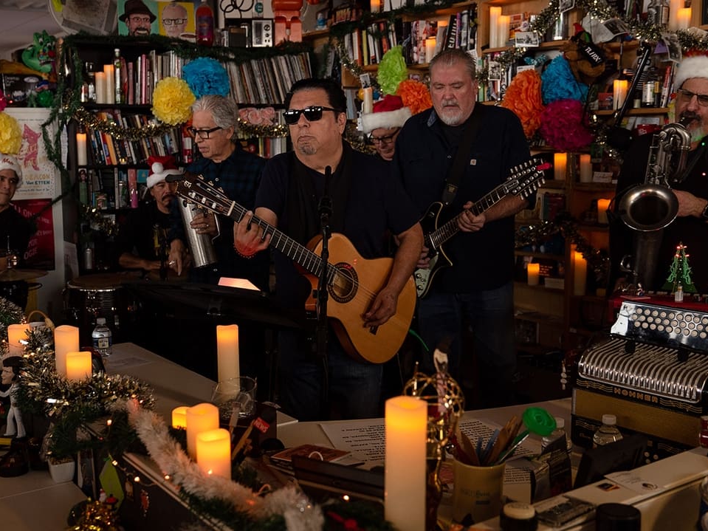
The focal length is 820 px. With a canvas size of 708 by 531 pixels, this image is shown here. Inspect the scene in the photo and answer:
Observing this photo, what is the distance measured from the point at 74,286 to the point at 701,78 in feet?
12.1

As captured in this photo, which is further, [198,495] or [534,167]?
[534,167]

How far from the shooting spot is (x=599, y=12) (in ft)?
16.3

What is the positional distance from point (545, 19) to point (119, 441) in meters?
4.42

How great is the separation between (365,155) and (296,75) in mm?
4565

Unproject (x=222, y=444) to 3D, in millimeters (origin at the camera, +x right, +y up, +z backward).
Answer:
(-238, -324, -1481)

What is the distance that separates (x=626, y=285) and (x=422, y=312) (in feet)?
3.26

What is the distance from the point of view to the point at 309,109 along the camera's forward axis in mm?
2795

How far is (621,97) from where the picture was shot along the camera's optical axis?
5097 millimetres

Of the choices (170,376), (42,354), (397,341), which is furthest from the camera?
(397,341)

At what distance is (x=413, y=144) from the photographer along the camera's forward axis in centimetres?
384

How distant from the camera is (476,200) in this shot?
3740 millimetres

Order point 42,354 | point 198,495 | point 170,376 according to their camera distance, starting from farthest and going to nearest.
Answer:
point 170,376, point 42,354, point 198,495

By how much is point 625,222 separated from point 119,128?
467cm

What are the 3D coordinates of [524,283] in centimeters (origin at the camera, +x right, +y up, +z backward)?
(124, -13, -602)

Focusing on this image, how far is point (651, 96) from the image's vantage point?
16.3ft

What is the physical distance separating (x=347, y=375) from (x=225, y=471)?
4.95 ft

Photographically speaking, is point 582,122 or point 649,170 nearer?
point 649,170

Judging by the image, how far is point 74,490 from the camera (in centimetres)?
191

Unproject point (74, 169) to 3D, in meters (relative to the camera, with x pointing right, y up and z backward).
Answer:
(-2.21, 0.76, -6.42)

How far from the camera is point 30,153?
6.23 meters

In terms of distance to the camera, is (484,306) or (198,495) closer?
(198,495)

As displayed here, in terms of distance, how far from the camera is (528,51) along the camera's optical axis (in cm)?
562
